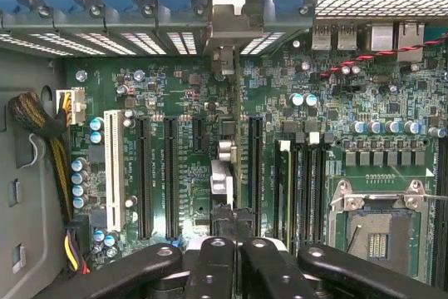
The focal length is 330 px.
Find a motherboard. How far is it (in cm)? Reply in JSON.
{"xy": [330, 157], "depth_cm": 24.5}
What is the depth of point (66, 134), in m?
0.235
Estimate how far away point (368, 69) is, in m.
0.241
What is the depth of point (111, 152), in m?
0.230
